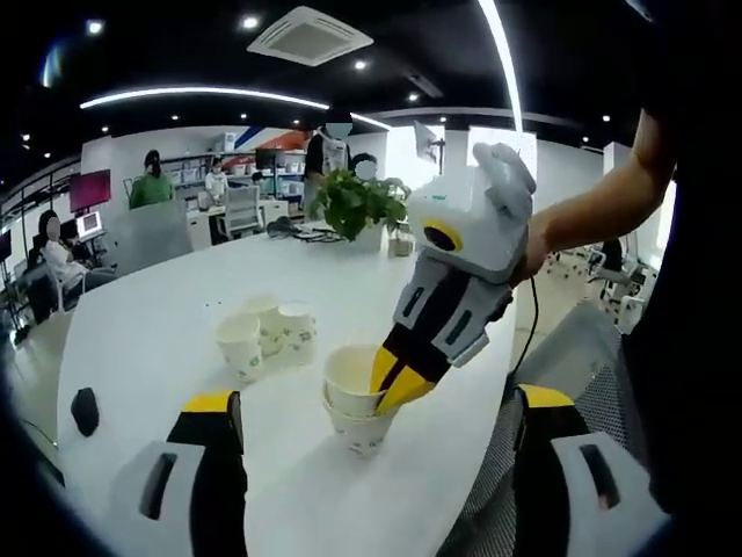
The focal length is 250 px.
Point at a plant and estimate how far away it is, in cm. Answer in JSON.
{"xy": [354, 203], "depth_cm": 77.1}
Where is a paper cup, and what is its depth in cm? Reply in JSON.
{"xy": [238, 333], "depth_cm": 28.0}
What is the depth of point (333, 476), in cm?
19.1
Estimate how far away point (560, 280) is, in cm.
284.5
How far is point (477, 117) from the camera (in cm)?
434.1
